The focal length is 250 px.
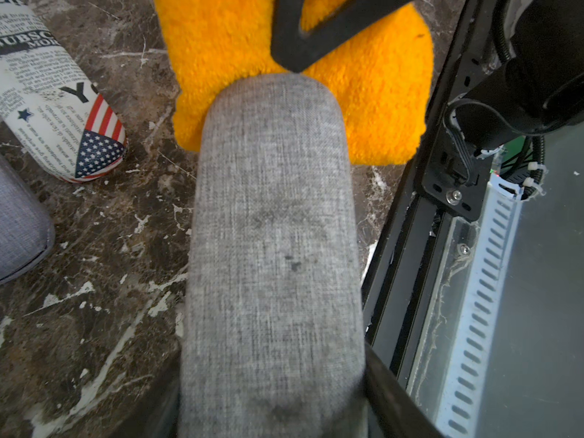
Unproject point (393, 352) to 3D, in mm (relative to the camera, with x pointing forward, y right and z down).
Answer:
(223, 88, 110)

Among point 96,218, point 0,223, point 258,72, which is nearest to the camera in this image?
point 258,72

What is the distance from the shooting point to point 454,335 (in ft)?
0.762

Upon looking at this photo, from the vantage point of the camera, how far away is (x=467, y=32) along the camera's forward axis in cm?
35.0

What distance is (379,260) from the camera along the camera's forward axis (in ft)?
0.772

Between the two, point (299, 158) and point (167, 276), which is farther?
point (167, 276)

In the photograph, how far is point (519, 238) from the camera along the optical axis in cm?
27.9

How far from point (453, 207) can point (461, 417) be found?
17.2cm

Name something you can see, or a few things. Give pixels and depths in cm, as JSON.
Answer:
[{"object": "cloth", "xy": [373, 95], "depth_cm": 10.6}]

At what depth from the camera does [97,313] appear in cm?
16.5

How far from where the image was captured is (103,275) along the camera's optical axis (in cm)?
17.0

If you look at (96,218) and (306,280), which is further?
(96,218)

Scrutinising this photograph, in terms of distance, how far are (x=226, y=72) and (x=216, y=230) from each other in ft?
0.194

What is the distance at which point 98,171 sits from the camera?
0.556 feet

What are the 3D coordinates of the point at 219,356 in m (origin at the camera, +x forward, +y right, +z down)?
(0.070, -0.021, 0.037)

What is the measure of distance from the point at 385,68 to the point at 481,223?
23.7 cm

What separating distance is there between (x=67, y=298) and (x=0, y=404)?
65 mm

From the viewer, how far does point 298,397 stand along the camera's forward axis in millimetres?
69
